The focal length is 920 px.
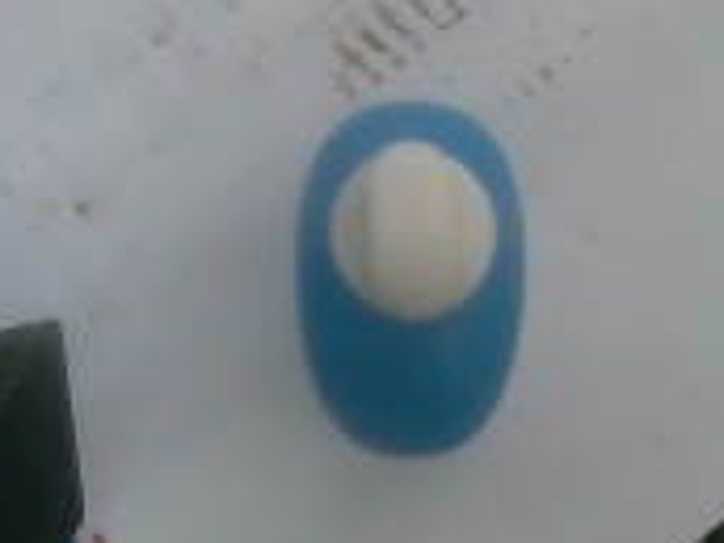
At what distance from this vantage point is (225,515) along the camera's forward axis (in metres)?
0.362

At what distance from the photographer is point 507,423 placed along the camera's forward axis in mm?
362

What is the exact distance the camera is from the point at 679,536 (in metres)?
0.356

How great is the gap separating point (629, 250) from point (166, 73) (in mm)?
201

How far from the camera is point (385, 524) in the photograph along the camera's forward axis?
360mm

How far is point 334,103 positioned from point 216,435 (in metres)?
0.142

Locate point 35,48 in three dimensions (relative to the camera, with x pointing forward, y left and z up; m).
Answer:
(0.380, 0.134, 0.091)

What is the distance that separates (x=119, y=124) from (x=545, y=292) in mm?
186

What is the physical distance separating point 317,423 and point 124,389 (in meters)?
0.079

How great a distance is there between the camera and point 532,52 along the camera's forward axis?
374 millimetres

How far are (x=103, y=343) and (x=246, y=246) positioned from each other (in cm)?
6.9

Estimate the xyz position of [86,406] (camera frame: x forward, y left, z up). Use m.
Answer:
(0.367, 0.111, -0.054)

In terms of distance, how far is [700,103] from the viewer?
1.215 feet

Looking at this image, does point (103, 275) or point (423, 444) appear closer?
point (423, 444)

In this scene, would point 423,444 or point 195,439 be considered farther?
point 195,439

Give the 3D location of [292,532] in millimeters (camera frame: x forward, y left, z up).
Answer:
(361, 28, -104)

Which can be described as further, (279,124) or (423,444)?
(279,124)

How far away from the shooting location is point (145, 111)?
0.377m

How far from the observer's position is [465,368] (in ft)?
0.651

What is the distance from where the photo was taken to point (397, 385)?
198 millimetres

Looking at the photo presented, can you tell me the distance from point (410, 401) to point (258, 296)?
177mm
